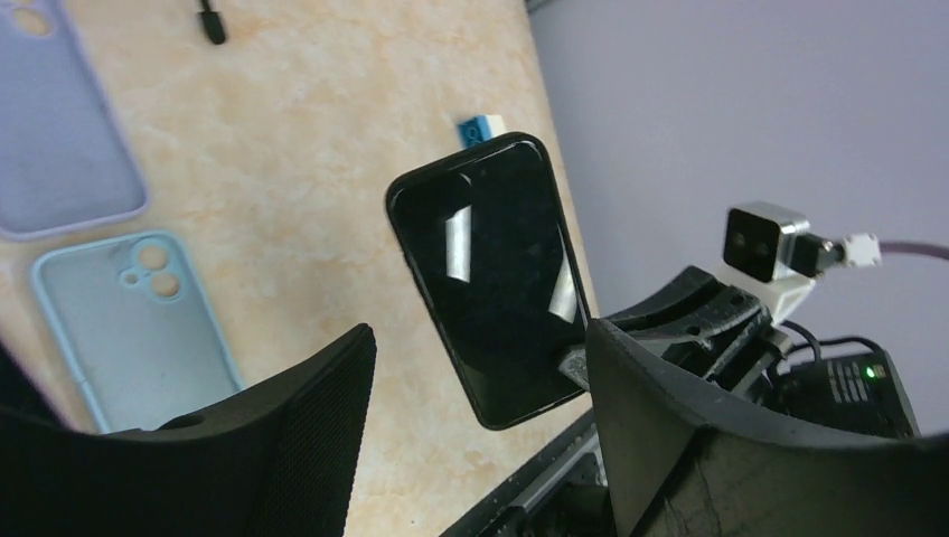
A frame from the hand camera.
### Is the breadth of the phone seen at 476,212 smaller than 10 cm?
yep

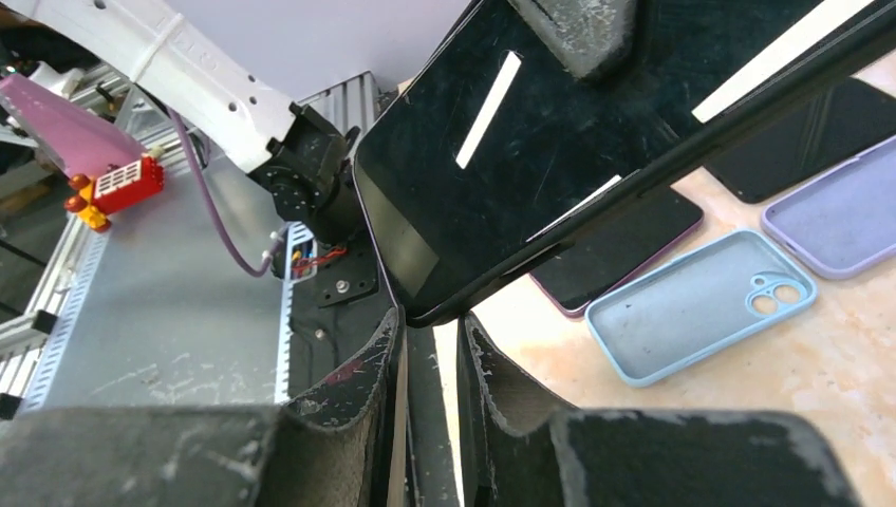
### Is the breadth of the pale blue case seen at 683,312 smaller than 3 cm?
nope

